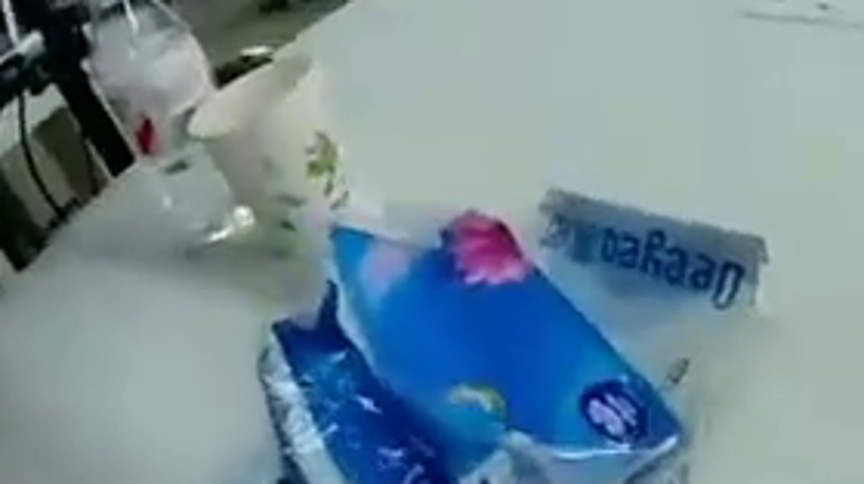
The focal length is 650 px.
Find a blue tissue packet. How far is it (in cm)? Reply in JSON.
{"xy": [455, 408], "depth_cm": 18.0}
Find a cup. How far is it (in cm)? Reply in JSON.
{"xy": [263, 127], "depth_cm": 26.5}
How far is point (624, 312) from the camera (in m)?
0.219
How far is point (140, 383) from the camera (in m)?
0.285
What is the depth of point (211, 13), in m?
3.932
